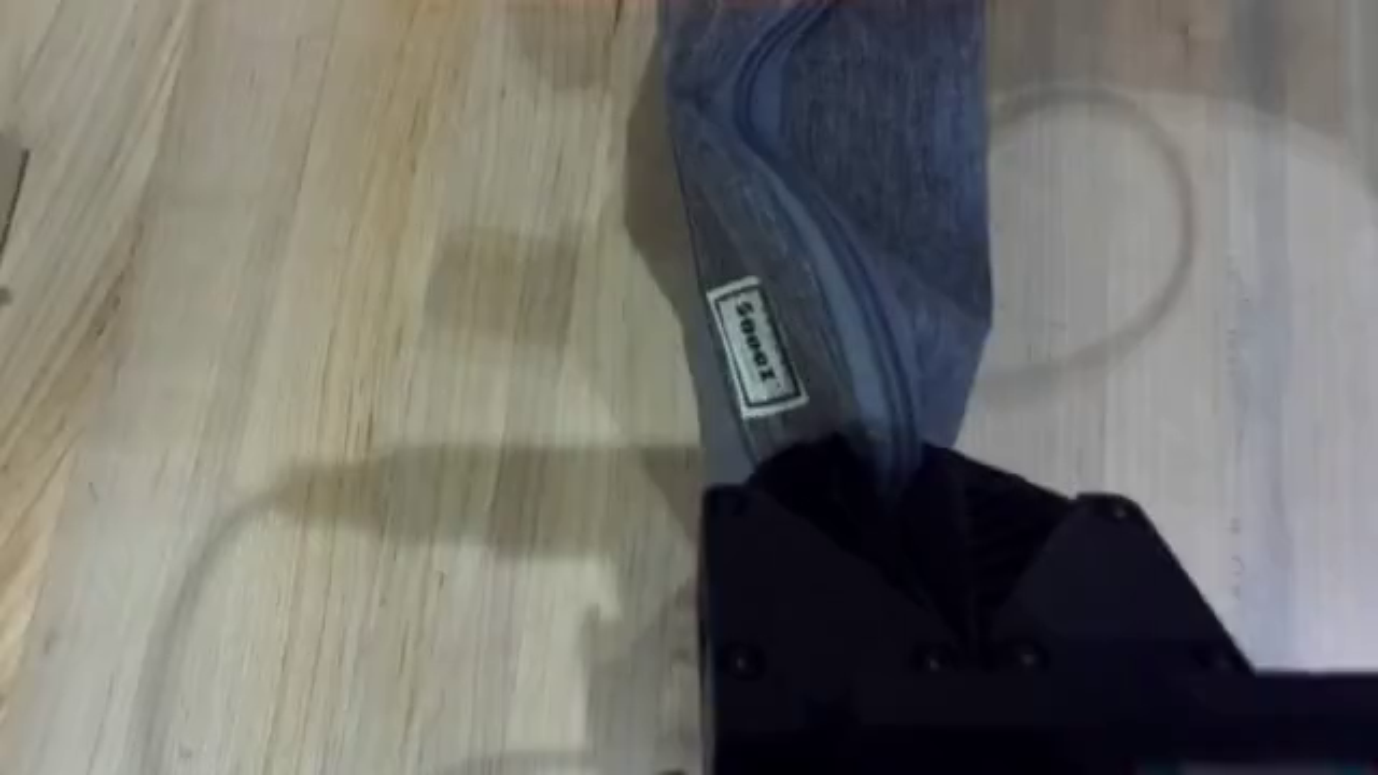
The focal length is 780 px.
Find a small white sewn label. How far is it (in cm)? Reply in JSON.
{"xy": [767, 384], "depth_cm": 18.0}
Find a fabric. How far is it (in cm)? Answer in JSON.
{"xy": [825, 93], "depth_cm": 19.7}
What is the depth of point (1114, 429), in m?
0.26
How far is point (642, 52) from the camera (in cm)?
27.1
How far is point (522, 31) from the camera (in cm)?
26.8
